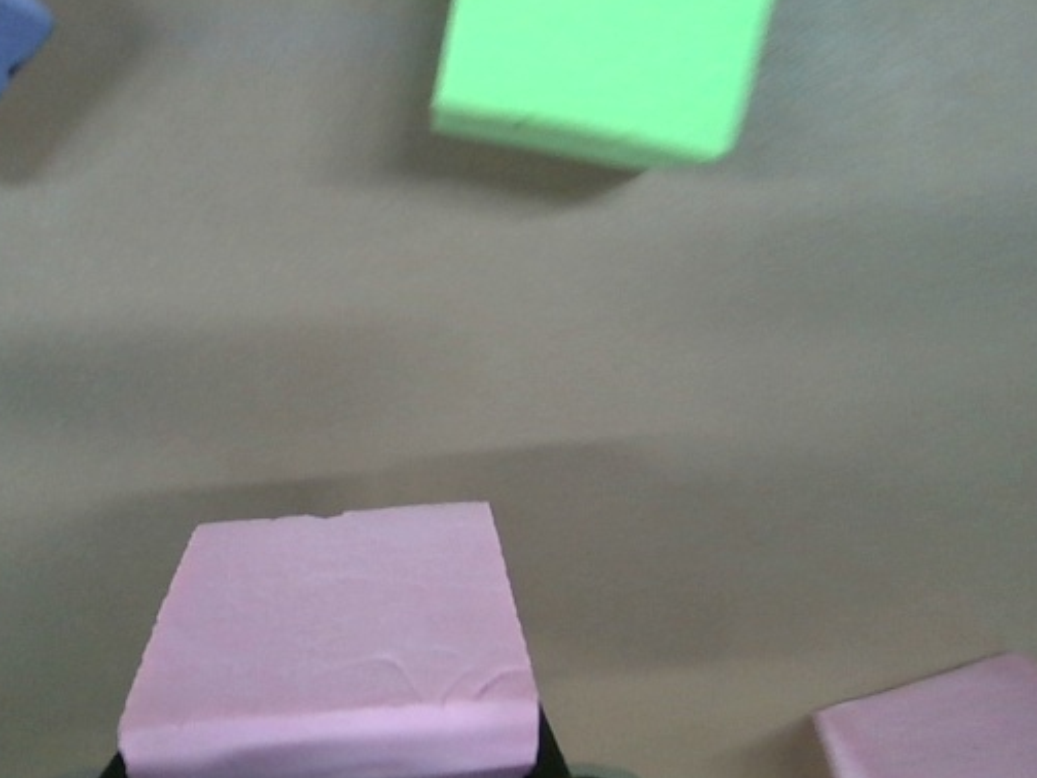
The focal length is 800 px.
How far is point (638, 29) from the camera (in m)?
0.15
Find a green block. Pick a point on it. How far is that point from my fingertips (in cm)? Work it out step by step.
Where the fingertips would meet: at (349, 713), depth ≈ 16.4 cm
Green block: at (605, 44), depth ≈ 15.4 cm
Ahead = object depth - fingertip depth = 15.4 - 16.4 = -1.0 cm
Right of the fingertips ≈ 5.0 cm
Down from the fingertips ≈ -13.4 cm
Straight-line distance = √(ahead² + right² + down²) = √((-1.0)² + 5.0² + (-13.4)²) = 14.3 cm
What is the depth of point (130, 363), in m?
0.23
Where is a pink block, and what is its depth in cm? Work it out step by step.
Position in the image: (330, 727)
Opposite edges: (126, 709), (538, 709)
Apparent size = 538 - 126 = 412 px
Physical size ≈ 6.0 cm
Distance from the camera = focal length · physical size / apparent size = 800 · 6.0 / 412 = 11.7 cm
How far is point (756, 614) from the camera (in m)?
0.25
